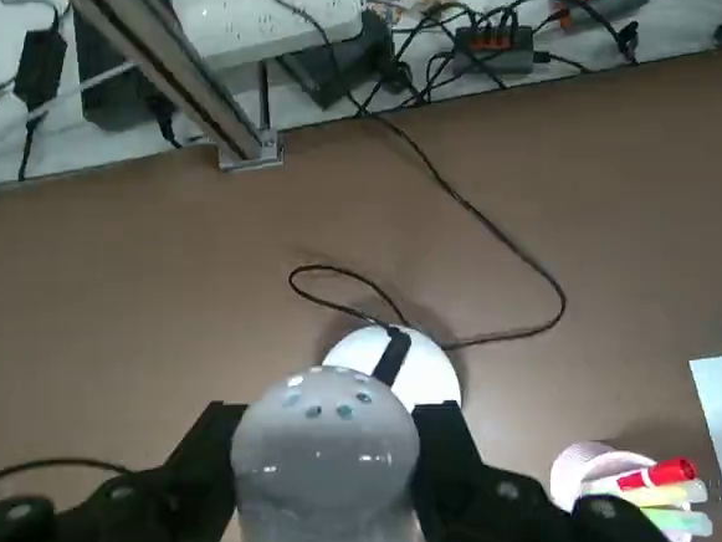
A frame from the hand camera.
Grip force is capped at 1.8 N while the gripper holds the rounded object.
Work out how far the metal post at <168, 55> is from the camera's viewpoint.
=> Roughly 41.0 centimetres.
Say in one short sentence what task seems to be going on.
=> A robot gripper is holding a whitish, rounded object with holes in its top over a brown table.
Work out how far the spot at <377, 226> is from the camera's viewpoint.
=> Roughly 56.1 centimetres.
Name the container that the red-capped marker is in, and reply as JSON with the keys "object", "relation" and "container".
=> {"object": "red-capped marker", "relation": "in", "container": "pale pink cup"}
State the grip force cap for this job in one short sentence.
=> The grip force is capped at 1.8 N.
So how far away from us is the spot at <462, 407> in this picture?
=> Roughly 50.1 centimetres.
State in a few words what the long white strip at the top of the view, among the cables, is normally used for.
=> Supplying power to several plugs
How much distance separates the camera from the spot at <21, 418>?
=> Roughly 58.5 centimetres.
